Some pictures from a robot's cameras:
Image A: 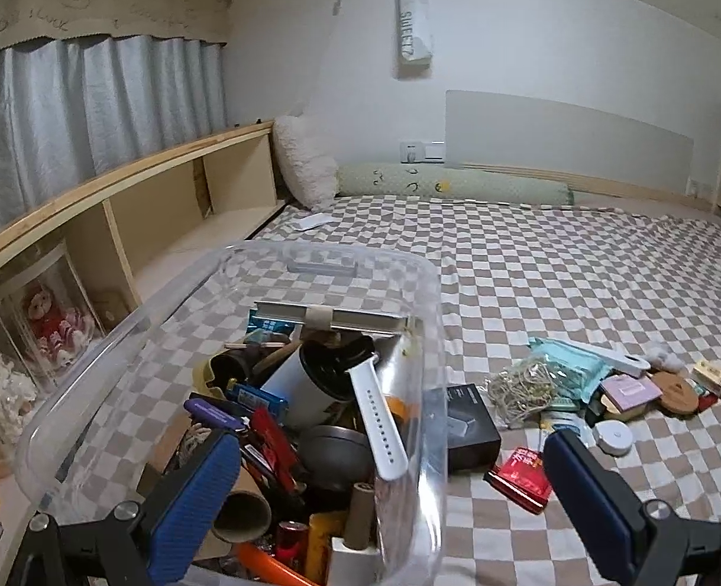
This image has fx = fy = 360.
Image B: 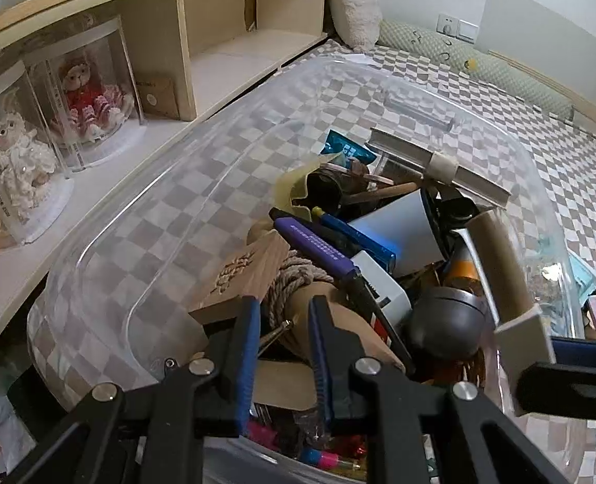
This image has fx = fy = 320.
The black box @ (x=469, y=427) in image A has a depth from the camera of 0.369 metres.
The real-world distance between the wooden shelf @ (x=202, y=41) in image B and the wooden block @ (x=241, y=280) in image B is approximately 0.853 metres.
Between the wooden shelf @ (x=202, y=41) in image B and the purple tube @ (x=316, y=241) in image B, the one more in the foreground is the purple tube.
